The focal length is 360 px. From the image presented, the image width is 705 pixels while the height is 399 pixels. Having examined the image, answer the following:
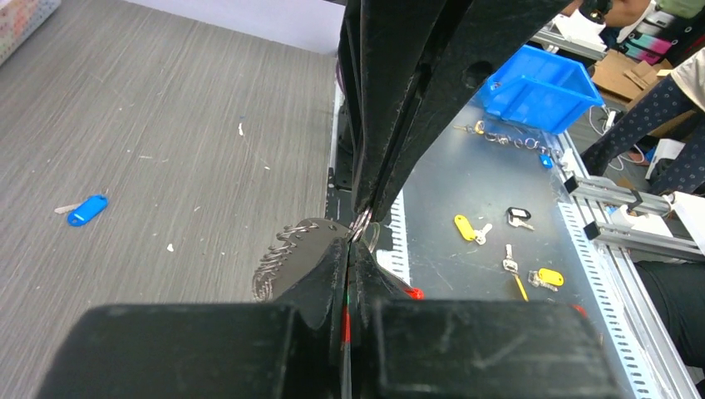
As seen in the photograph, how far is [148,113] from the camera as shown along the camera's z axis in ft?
1.83

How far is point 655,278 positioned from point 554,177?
0.848 ft

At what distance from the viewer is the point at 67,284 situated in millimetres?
388

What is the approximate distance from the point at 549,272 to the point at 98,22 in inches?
35.60

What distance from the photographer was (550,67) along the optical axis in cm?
86.4

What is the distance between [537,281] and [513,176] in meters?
0.23

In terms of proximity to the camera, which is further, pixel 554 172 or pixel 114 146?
pixel 554 172

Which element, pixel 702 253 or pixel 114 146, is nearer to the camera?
pixel 114 146

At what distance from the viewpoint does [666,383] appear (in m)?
0.53

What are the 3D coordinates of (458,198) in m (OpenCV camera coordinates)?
(0.188, -0.006, 0.636)

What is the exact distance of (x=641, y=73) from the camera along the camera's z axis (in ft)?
11.66

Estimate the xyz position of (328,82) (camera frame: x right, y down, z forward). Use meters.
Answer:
(-0.048, -0.243, 0.733)

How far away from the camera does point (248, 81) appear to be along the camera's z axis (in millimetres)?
667

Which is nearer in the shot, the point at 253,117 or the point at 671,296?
the point at 253,117

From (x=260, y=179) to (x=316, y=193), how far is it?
0.284 ft

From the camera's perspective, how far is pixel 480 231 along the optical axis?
0.60 metres

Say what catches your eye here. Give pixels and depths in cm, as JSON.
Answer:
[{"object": "blue bin", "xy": [540, 87], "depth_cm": 75.5}, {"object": "blue key", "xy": [87, 209], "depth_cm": 43.7}]

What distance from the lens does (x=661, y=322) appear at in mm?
600
